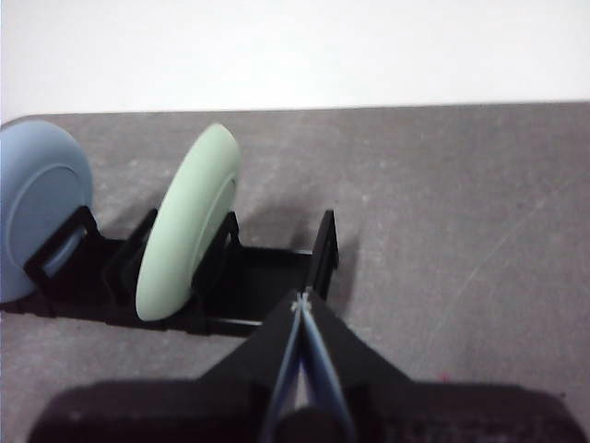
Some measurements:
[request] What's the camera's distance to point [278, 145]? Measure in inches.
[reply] about 27.9 inches
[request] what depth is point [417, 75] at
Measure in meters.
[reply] about 0.736 meters
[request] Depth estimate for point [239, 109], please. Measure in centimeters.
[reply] about 84.7 centimeters
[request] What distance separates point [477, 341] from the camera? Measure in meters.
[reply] about 0.385 meters
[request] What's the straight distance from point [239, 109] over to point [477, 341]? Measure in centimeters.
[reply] about 64.1 centimeters
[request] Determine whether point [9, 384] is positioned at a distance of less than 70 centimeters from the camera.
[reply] yes
